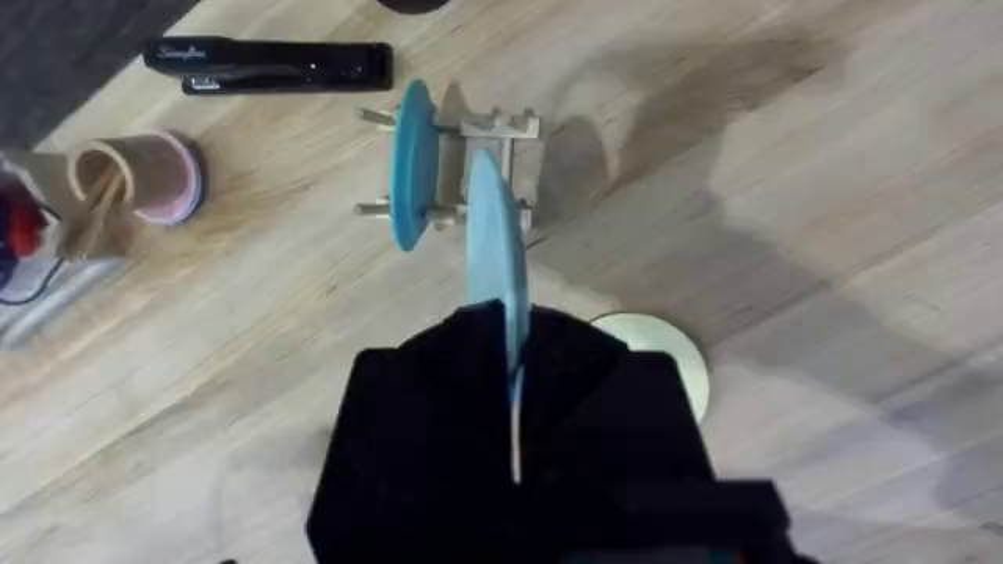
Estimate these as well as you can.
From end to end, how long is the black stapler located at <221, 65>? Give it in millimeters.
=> 181 millimeters
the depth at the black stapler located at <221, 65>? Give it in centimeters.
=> 42.0 centimeters
